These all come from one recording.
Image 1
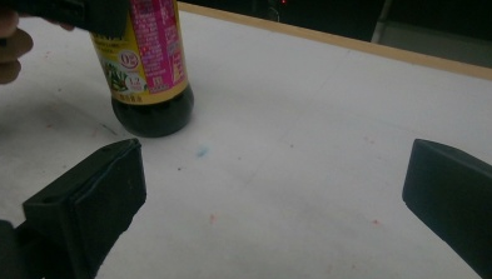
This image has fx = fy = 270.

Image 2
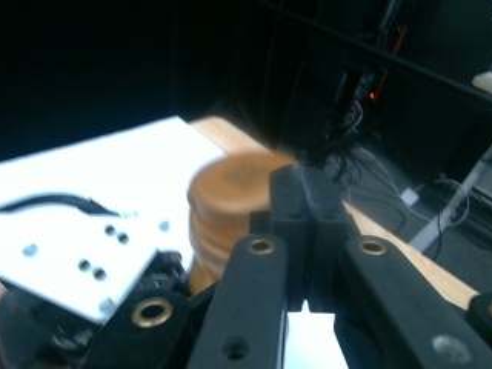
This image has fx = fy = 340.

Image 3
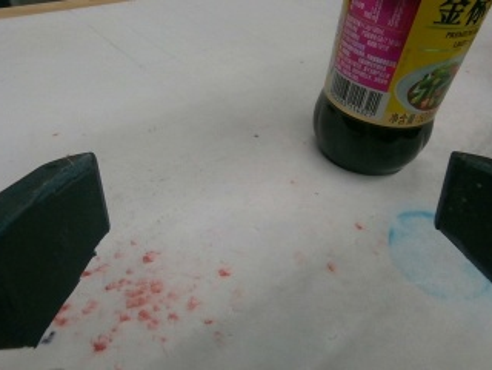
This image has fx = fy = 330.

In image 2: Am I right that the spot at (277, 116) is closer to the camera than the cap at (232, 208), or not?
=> no
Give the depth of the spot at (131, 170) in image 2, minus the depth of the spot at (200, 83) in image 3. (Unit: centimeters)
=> 24.2 cm
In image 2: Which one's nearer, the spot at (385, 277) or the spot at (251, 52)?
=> the spot at (385, 277)
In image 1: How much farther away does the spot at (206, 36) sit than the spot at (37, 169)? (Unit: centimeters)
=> 20.0 cm
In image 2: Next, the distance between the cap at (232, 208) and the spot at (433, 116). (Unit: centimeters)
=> 178.9 cm
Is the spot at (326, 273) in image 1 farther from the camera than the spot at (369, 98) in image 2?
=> no
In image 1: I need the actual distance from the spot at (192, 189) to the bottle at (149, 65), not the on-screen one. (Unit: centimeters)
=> 8.9 cm
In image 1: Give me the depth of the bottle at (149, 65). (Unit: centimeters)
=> 18.4 cm
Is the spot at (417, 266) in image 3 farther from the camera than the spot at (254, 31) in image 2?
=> no
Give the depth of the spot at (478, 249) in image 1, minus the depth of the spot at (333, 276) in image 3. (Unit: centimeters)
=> -7.8 cm
